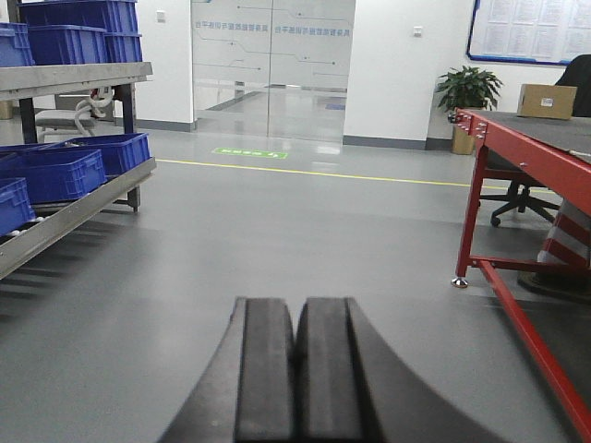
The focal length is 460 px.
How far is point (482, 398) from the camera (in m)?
1.41
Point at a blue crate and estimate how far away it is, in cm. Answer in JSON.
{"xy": [56, 43], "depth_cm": 173.9}
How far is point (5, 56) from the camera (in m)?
1.50
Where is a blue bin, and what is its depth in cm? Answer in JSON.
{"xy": [17, 212], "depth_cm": 165.0}
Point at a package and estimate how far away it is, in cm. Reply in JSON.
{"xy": [540, 101], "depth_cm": 212.6}
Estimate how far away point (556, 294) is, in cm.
203.3
